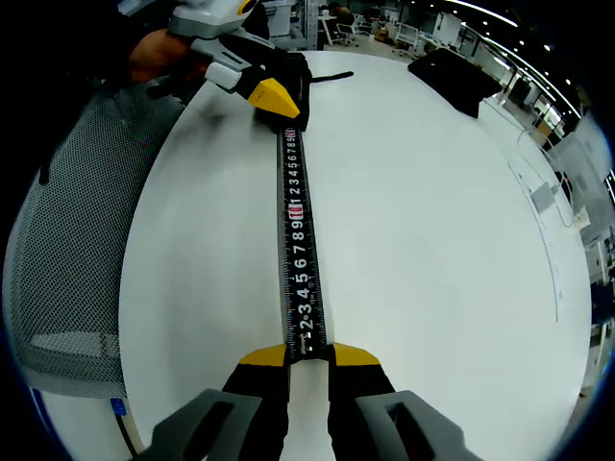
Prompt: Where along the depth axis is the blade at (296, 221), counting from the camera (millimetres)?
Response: 138 mm

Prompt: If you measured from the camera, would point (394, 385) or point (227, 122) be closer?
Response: point (394, 385)

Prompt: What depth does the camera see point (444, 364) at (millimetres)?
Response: 118 mm

